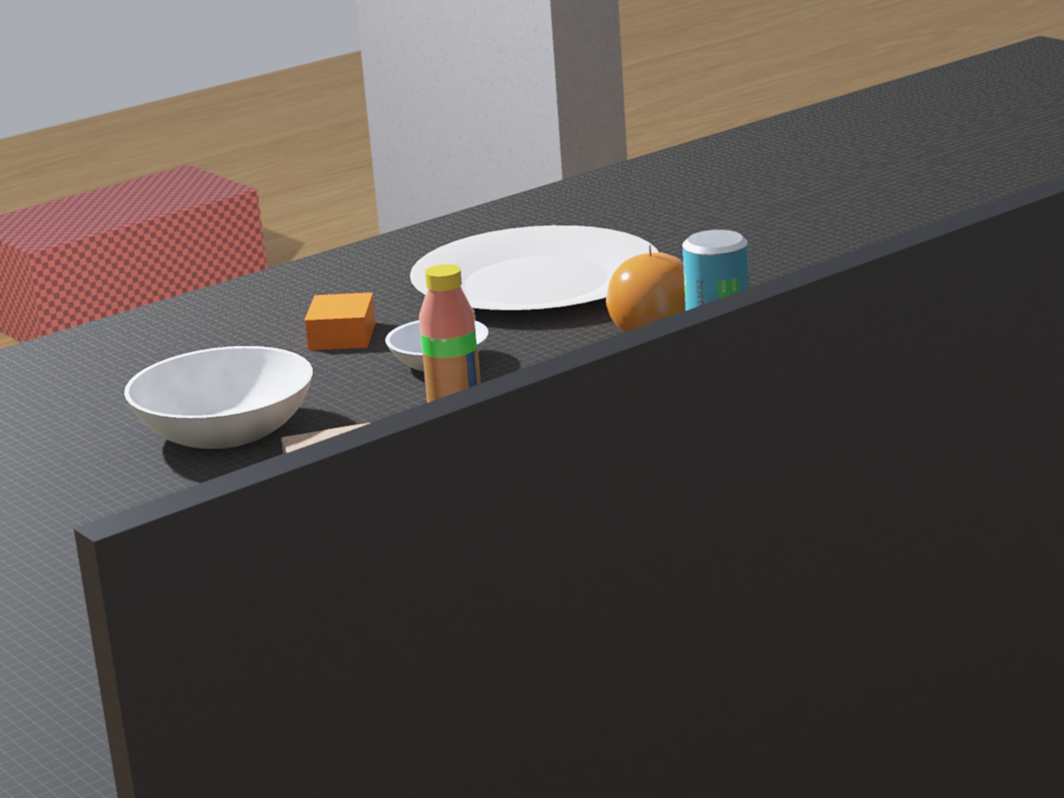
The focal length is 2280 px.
what depth is the point at (488, 187) at
Roughly is fine.
Looks like 12 ft.
depth from camera for the point at (148, 733)
Roughly is fine.
Approximately 4 ft.
Pick the nearer of the bottle @ (448, 334) and the plate @ (535, 265).
The bottle, by the look of it.
Given the point at (747, 410) and the block @ (340, 321), return the one closer to the camera.
Closer: the point at (747, 410)
does the bowl @ (220, 393) exceed 4 ft in distance from the camera
Yes.
